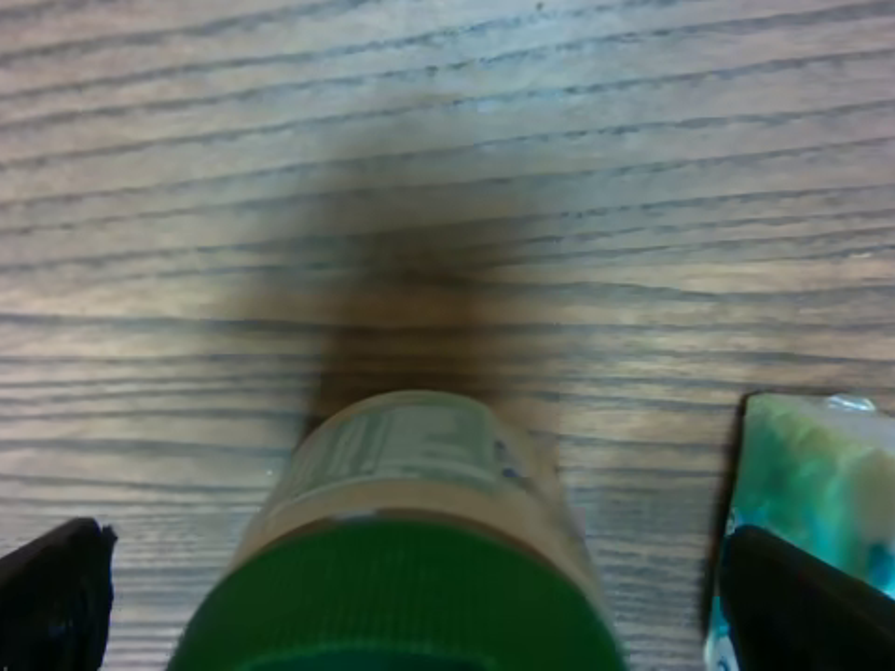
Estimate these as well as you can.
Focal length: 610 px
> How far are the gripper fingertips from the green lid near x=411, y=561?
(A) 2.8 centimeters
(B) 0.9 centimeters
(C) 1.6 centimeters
A
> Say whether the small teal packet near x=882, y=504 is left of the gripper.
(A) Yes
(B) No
B
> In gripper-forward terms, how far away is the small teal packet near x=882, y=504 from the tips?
0.7 centimeters
